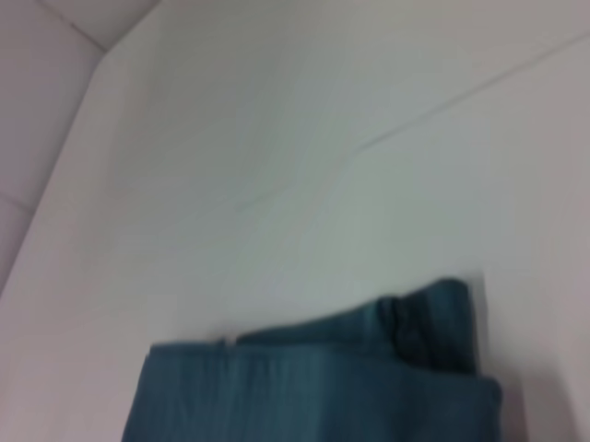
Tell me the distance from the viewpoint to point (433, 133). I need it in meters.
Approx. 0.352m
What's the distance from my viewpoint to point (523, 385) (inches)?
Approx. 9.4in
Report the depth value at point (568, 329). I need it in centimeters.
Approx. 23.6cm
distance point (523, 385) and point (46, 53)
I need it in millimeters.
Approx. 1052mm
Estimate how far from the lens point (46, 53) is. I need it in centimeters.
Approx. 104.1cm
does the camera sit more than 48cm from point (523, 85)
No
